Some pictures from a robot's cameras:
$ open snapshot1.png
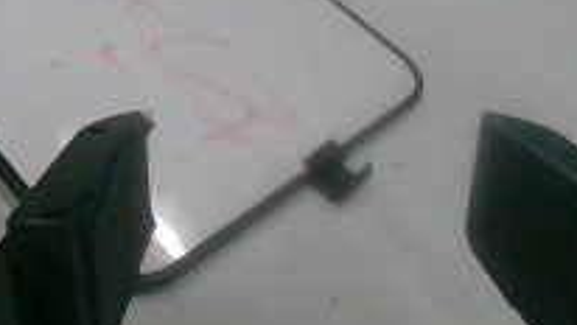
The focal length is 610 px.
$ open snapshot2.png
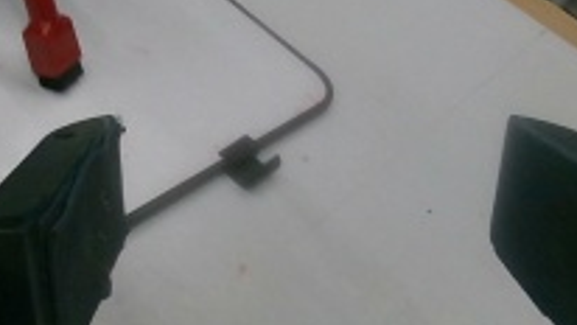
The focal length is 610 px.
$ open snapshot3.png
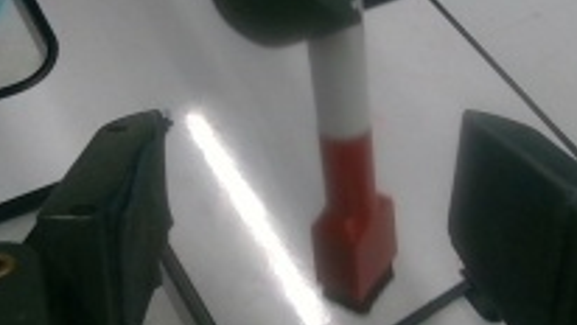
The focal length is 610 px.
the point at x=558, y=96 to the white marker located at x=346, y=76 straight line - 7.5 in.
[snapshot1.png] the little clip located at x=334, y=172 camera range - 8.2 in.
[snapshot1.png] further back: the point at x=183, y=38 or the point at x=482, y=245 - The point at x=183, y=38.
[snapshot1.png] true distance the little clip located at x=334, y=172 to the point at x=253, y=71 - 2.0 in.
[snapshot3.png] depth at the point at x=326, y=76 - 3.9 in.
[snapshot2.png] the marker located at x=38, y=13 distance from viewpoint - 8.0 in.
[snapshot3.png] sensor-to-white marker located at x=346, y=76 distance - 3.9 in.
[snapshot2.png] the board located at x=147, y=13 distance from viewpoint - 10.8 in.
